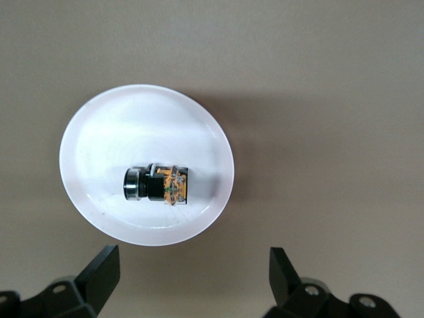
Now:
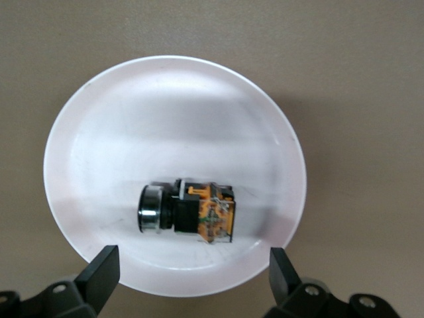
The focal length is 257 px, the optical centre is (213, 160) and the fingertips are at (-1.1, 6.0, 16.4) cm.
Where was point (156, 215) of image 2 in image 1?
[135, 188]
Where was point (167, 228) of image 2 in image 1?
[143, 196]
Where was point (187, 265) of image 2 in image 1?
[161, 224]
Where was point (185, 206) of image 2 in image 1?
[154, 181]
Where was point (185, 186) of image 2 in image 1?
[155, 168]
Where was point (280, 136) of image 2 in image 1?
[216, 133]
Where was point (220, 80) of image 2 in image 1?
[174, 97]
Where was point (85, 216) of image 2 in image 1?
[87, 192]
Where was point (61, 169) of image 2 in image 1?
[70, 161]
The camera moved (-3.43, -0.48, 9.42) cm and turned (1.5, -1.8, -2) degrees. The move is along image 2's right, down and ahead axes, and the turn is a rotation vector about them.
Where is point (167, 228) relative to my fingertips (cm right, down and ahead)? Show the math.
In image 1: (143, 196)
Lens distortion: small
With the camera's turn undone = (143, 196) rotated by (-1.5, 1.8, 2) degrees = (150, 200)
Parallax in y = 200 − 228 = -28 px
Pixels from centre = 200 − 160 = 40 px
Depth = (focal length × move down − pixels from centre × move ahead) / parallax = (257 × (-0.48) − 40 × 9.42) / (-28) = (-123.36 − 376.8) / (-28) = -500.16 / (-28) = 17.9 cm
Right of the camera = (x − centre x) × depth / focal length = (167 − 213) × 17.9 / 257 = -3.2 cm
Down from the camera = (y − centre y) × depth / focal length = (228 − 160) × 17.9 / 257 = 4.7 cm
Offset = (right, down, depth) − fingertips = (-3.2, 4.7, 17.9) − (-1.1, 6.0, 16.4) = (-2.1, -1.3, 1.5) cm
Between the fingers? no
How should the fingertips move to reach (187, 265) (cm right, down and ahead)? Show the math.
In image 1: (161, 224)
Lens distortion: small
With the camera's turn undone = (161, 224) rotated by (-1.5, 1.8, 2) degrees = (167, 229)
Parallax in y = 229 − 265 = -36 px
Pixels from centre = 229 − 160 = 69 px
Depth = (focal length × move down − pixels from centre × move ahead) / parallax = (257 × (-0.48) − 69 × 9.42) / (-36) = (-123.36 − 649.98) / (-36) = -773.34 / (-36) = 21.5 cm
Right of the camera = (x − centre x) × depth / focal length = (187 − 213) × 21.5 / 257 = -2.2 cm
Down from the camera = (y − centre y) × depth / focal length = (265 − 160) × 21.5 / 257 = 8.8 cm
Offset = (right, down, depth) − fingertips = (-2.2, 8.8, 21.5) − (-1.1, 6.0, 16.4) = (-1.1, 2.8, 5.1) cm
Between the fingers? no
